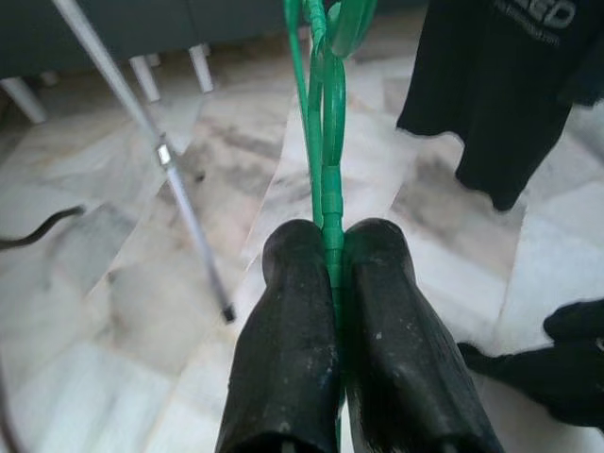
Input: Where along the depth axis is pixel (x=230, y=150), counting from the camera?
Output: Maybe 1116 mm.
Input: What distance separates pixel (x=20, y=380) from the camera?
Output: Somewhere near 767 mm.
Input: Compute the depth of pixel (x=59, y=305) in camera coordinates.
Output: Roughly 853 mm.
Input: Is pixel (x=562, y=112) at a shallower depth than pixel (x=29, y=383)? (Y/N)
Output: Y
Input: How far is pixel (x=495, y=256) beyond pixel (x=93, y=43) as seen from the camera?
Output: Pixel (x=495, y=256) sits 393 mm further back.
